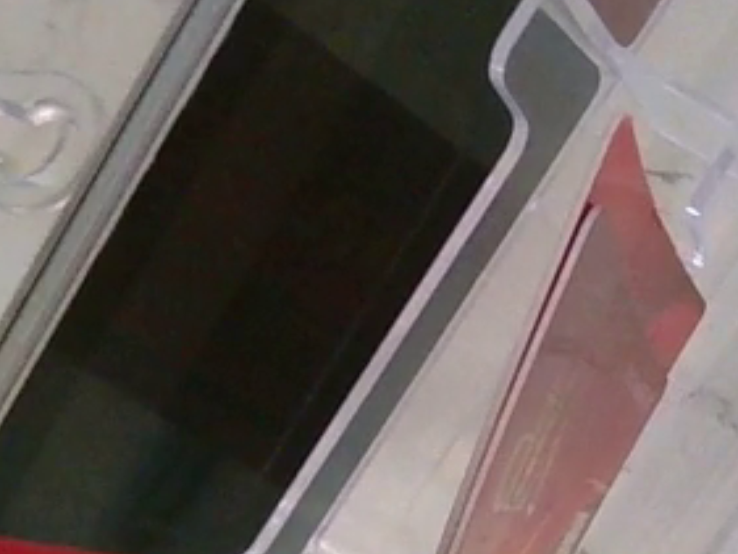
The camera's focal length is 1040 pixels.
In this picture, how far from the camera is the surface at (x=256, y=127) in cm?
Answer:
That's 11.4 centimetres.
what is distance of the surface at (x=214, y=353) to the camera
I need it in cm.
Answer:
It's roughly 12.2 centimetres from the lens.
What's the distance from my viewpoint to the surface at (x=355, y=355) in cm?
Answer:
Depth: 13.4 centimetres.
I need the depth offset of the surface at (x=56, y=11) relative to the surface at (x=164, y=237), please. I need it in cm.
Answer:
12.1 centimetres more distance.
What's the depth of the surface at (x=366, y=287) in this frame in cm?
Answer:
Estimated at 13.0 centimetres.
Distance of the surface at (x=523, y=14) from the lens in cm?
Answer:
I'd say 12.6 centimetres.
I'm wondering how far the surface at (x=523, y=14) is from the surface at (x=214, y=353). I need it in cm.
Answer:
approx 5.5 centimetres
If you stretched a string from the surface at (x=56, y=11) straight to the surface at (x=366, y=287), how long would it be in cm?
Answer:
I'd say 13.8 centimetres.
